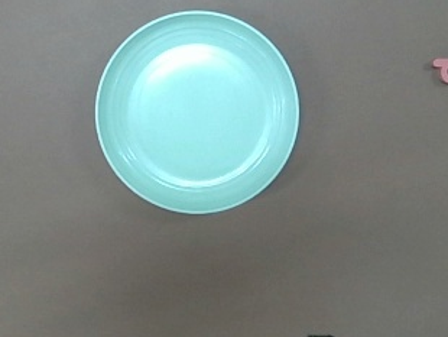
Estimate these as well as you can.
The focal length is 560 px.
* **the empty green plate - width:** 19.9 cm
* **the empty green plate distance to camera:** 56.2 cm
